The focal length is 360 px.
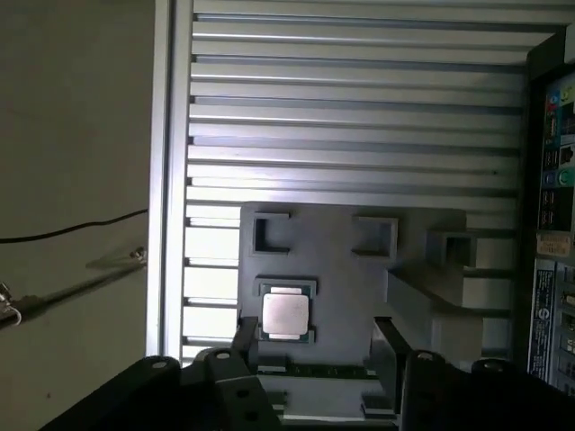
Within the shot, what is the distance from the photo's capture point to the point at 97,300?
3.968ft

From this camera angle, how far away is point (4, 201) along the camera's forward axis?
1.207m

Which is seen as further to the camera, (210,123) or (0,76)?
(0,76)

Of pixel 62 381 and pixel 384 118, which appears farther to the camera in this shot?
pixel 62 381

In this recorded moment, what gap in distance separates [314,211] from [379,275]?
0.088m

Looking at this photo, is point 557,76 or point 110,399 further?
point 557,76

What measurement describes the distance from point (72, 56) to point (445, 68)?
1.285 m

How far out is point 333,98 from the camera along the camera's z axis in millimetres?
345

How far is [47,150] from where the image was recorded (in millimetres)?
1201

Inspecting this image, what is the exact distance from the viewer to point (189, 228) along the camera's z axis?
351 millimetres

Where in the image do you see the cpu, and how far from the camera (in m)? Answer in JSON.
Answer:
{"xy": [286, 316], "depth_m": 0.329}

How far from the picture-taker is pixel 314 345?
344 mm

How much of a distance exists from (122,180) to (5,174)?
0.408 meters

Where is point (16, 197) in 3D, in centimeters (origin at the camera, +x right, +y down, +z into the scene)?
(-92.7, -6.1, 120.6)

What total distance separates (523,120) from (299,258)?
0.253 m

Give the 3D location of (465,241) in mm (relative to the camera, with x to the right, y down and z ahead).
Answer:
(154, 23, 306)

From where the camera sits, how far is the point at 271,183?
0.348 metres

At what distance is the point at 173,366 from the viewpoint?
4.09 inches
